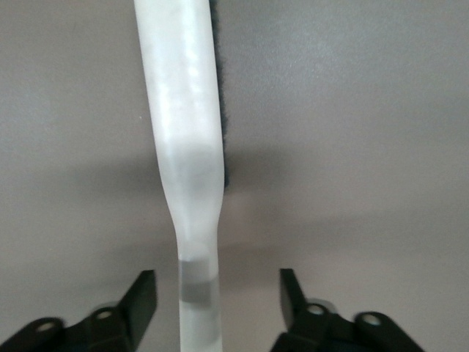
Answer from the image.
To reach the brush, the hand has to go left.
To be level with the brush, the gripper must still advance 0.3 inches.
